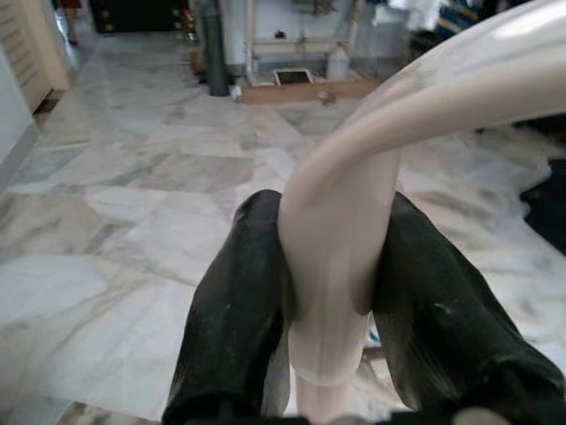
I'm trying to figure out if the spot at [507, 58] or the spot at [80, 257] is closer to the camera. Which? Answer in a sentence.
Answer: That would be the spot at [507, 58].
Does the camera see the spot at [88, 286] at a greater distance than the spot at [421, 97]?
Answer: yes
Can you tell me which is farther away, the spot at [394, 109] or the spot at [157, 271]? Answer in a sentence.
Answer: The spot at [157, 271] is the more distant one.
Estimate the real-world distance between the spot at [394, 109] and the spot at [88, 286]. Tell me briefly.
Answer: Roughly 1.097 metres.
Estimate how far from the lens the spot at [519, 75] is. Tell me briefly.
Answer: Estimated at 0.064 metres.
